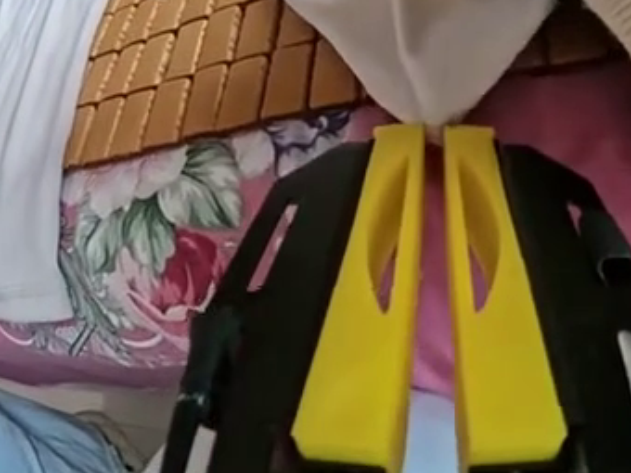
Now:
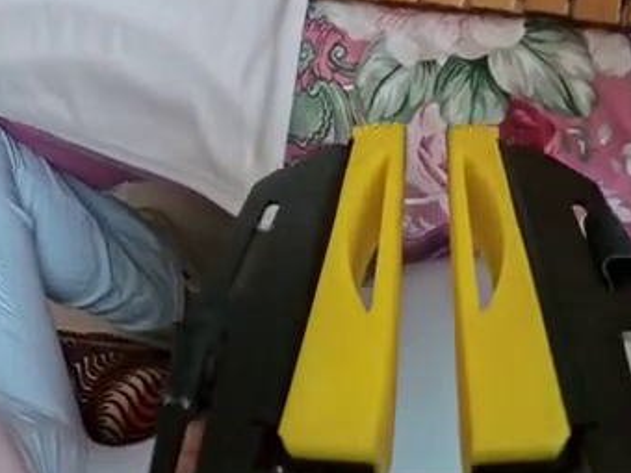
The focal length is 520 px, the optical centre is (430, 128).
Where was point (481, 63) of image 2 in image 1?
[153, 201]
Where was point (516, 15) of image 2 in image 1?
[179, 145]
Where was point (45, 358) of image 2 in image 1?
out of view
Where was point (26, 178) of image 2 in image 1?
out of view
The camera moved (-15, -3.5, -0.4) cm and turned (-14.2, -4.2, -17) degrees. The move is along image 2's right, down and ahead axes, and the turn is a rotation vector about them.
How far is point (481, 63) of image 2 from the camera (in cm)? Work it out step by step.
Same point in image 1: (153, 201)
Lens distortion: too large to triangulate
Estimated depth ~ 26.4 cm
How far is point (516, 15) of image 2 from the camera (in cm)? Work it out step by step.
Same point in image 1: (179, 145)
Lens distortion: too large to triangulate
Estimated depth ~ 26.8 cm
